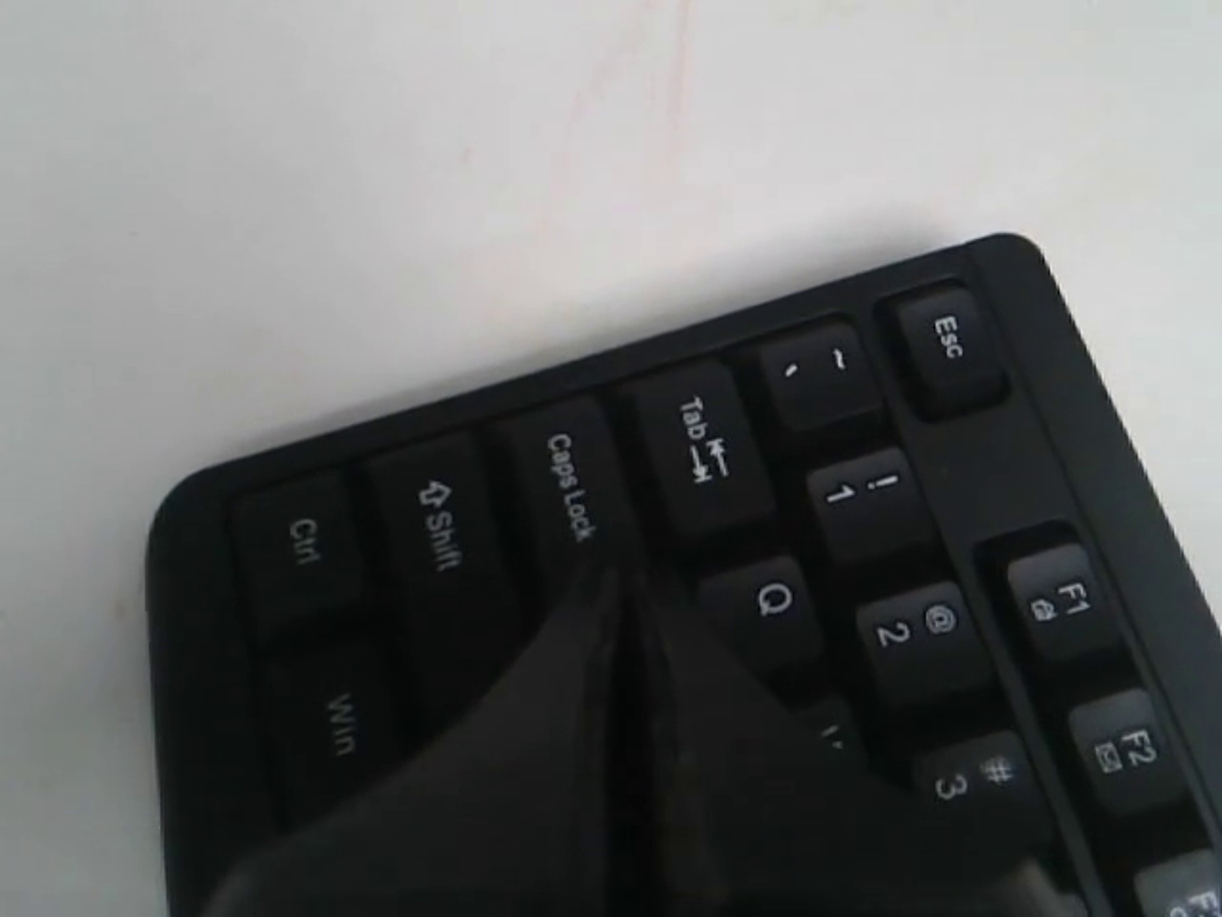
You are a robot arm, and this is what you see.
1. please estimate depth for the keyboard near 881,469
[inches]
I'd estimate 5.1 inches.
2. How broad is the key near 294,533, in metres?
roughly 0.016 metres
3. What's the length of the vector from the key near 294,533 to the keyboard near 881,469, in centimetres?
Roughly 8.2 centimetres.
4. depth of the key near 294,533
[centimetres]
It's about 13.2 centimetres away.
